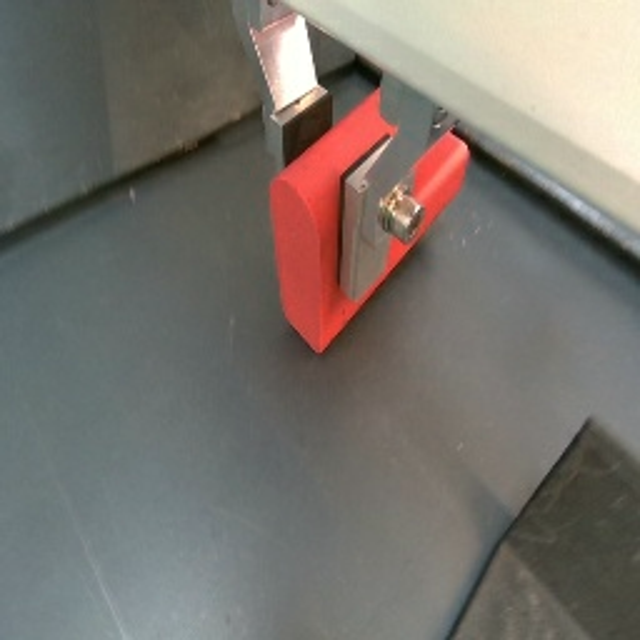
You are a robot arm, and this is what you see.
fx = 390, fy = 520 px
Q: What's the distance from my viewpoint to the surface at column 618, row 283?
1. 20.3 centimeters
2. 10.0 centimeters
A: 1. 20.3 centimeters
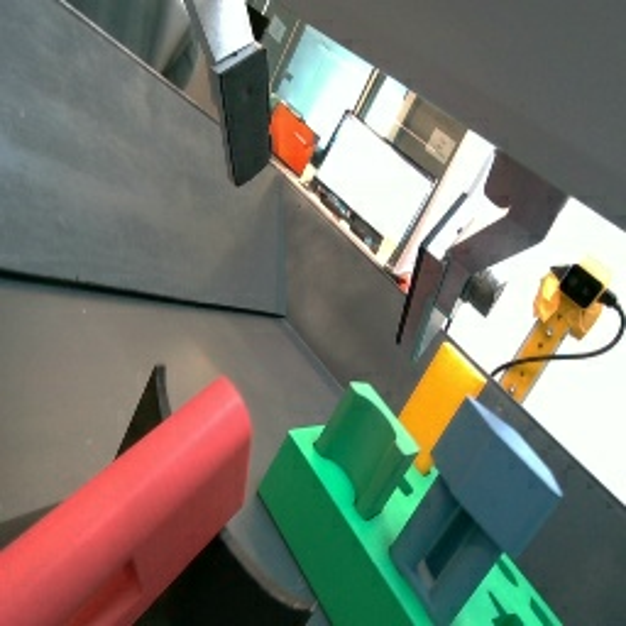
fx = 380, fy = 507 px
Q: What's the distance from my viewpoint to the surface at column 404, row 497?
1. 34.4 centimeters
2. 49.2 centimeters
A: 1. 34.4 centimeters
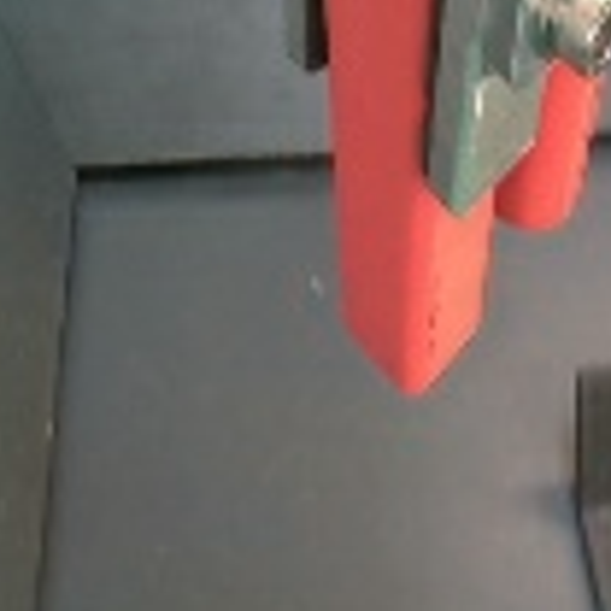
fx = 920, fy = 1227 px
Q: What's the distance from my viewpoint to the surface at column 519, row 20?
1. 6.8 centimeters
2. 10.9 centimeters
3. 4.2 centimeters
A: 2. 10.9 centimeters
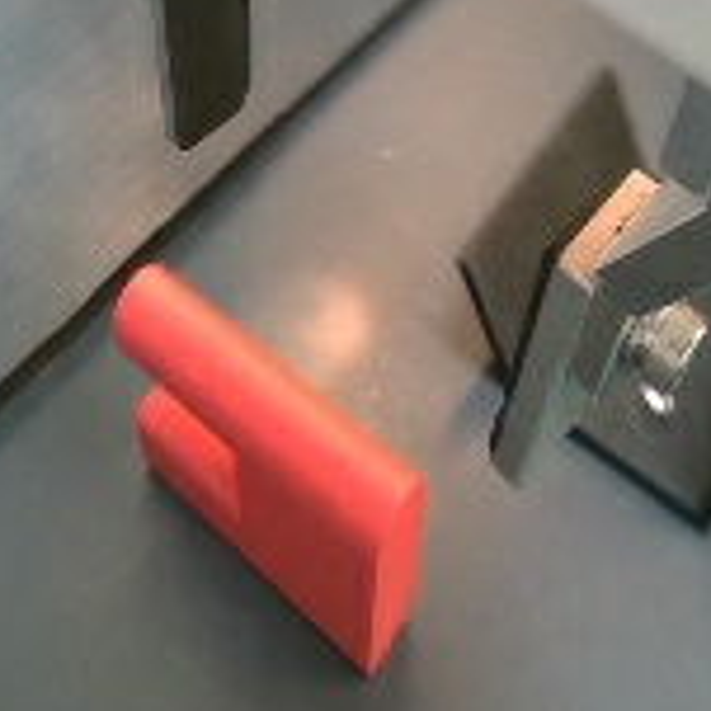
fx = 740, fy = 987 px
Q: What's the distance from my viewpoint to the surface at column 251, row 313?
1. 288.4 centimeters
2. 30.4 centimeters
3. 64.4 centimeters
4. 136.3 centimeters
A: 2. 30.4 centimeters
